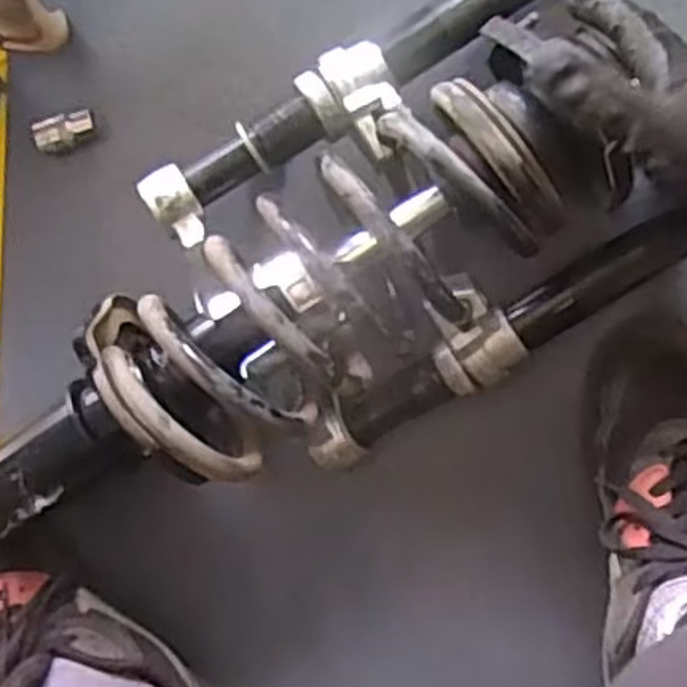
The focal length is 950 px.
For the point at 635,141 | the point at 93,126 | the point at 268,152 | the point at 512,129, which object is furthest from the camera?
the point at 93,126

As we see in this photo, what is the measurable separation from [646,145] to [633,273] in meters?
0.13

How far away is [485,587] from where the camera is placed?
0.62 metres

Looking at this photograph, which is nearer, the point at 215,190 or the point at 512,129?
the point at 512,129

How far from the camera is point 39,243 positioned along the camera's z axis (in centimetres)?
63.9

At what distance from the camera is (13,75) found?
62.2 centimetres

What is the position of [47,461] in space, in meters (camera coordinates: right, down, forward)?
(-0.173, 0.069, 0.553)

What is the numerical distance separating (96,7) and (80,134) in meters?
0.09

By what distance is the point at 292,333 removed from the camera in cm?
49.6

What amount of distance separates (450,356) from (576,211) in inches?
4.50

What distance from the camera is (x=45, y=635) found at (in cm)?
55.6

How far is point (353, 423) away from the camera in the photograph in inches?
23.10

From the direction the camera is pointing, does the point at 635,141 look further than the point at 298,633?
No

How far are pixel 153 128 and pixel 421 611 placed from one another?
0.36 m

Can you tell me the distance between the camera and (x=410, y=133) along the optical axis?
1.639ft

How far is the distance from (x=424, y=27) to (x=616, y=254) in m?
0.17

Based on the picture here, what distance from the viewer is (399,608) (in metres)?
0.63

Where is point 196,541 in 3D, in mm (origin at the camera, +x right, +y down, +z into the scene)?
(-100, 134, 644)

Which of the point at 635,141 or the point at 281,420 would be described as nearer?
the point at 635,141

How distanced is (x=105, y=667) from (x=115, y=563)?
106 mm

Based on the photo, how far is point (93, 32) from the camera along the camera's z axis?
62.0cm

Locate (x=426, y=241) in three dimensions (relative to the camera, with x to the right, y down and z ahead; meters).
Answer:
(0.051, -0.063, 0.590)

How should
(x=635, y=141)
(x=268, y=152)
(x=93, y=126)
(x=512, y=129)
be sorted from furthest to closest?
(x=93, y=126) > (x=268, y=152) > (x=512, y=129) > (x=635, y=141)
